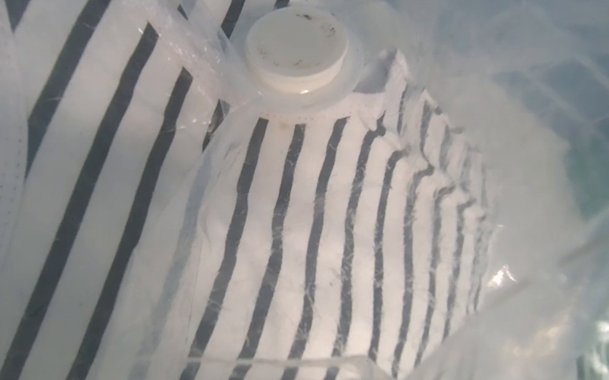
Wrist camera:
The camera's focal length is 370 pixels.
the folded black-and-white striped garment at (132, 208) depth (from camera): 13.1 cm
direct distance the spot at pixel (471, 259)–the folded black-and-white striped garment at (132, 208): 19.6 cm
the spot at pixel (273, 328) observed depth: 15.0 cm
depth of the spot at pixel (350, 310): 17.0 cm
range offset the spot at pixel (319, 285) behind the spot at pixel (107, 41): 3.3 cm
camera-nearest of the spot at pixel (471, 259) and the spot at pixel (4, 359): the spot at pixel (4, 359)
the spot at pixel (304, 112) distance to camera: 17.2 cm
